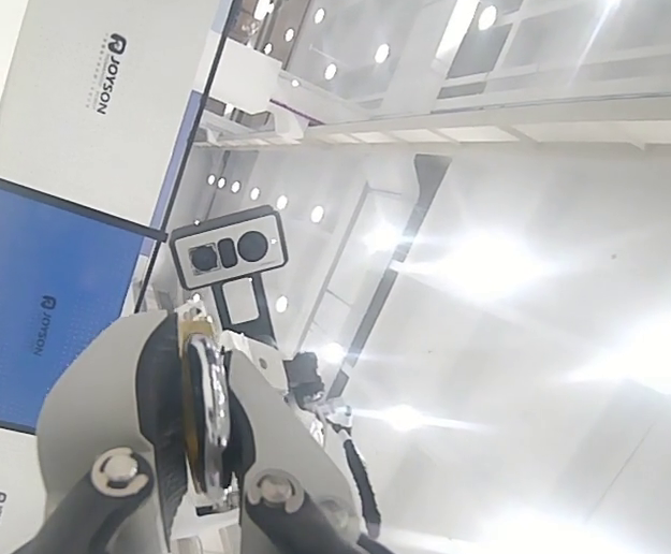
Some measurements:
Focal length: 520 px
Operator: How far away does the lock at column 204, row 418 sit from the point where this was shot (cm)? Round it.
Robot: The camera is 10 cm from the lock at column 204, row 418.
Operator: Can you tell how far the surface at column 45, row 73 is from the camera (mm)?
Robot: 2600 mm.
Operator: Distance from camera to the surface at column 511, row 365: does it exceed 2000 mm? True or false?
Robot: True
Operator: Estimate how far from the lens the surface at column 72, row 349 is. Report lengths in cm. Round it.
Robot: Close to 297 cm.
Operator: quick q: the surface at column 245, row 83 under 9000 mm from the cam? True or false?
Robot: True
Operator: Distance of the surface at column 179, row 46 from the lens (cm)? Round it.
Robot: Roughly 282 cm.
